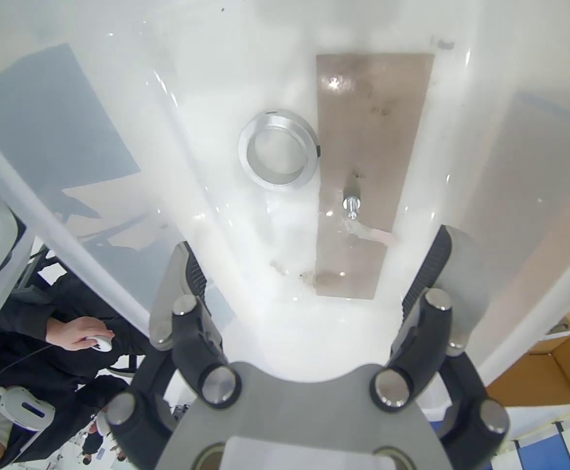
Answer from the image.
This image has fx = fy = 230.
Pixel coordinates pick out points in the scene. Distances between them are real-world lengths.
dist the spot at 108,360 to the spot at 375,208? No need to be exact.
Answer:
112 cm.
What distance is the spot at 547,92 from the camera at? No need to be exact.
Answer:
10 cm.
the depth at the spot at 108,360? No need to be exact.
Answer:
88 cm.
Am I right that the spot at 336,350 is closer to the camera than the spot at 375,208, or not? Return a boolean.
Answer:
False
